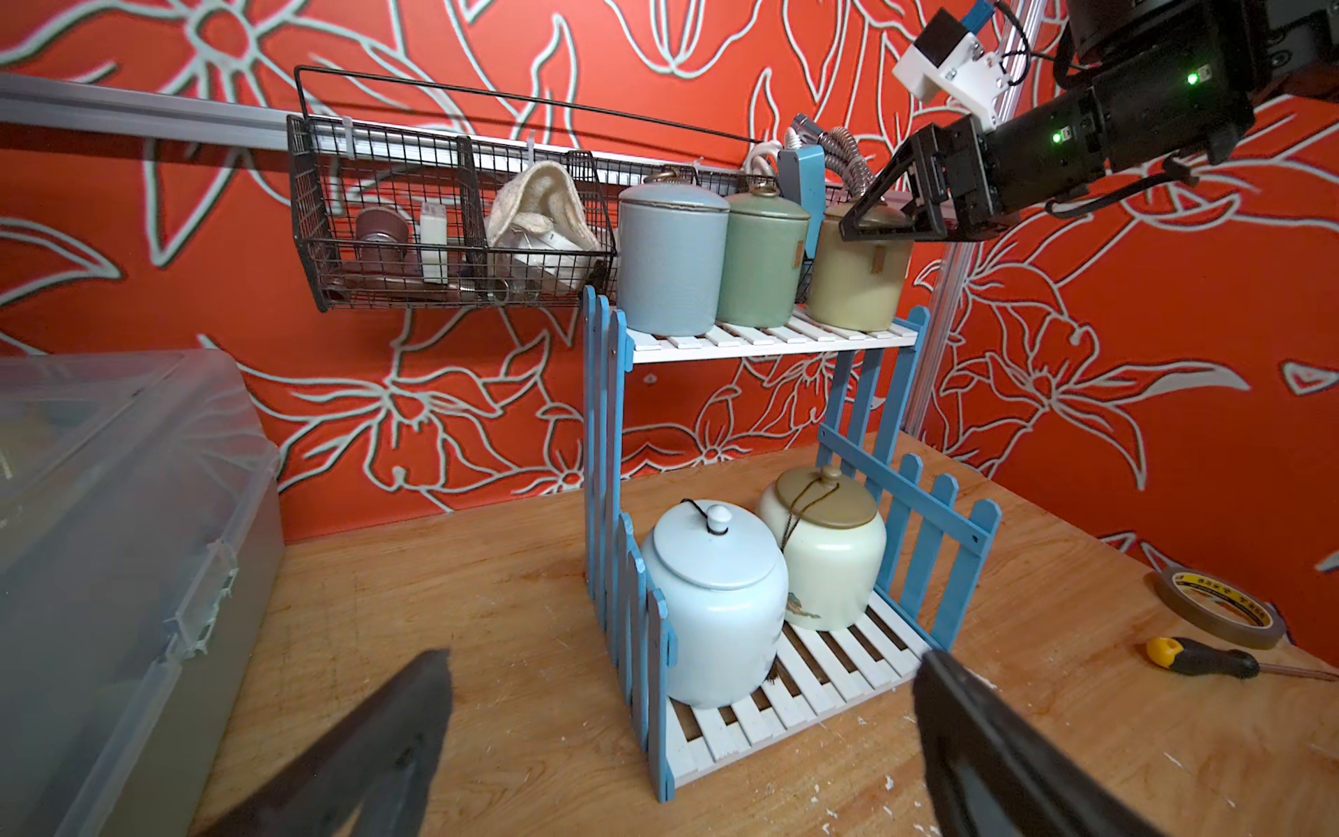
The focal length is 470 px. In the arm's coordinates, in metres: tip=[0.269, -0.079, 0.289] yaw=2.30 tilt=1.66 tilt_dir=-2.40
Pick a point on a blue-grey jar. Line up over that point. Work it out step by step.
Blue-grey jar: at (671, 216)
Going straight down, the gripper lands: below the image
Gap right in the image ≈ -0.010 m
Gap up in the image ≈ 0.249 m
Image right, in the arm's axes = (cos(yaw), sin(yaw)) = (cos(2.30), sin(2.30)) = (-0.666, 0.746)
Image up, in the arm's axes = (-sin(yaw), cos(yaw)) = (-0.746, -0.666)
Move = gap right × image right + gap up × image up = -0.010 × (-0.666, 0.746) + 0.249 × (-0.746, -0.666) = (-0.179, -0.173) m
Goal = tip + move = (0.269, -0.079) + (-0.179, -0.173) = (0.090, -0.252) m
Length of the move = √((-0.179)² + (-0.173)²) = 0.249 m
Already lined up (within 0.02 m)? 0.249 ≥ 0.02, so no
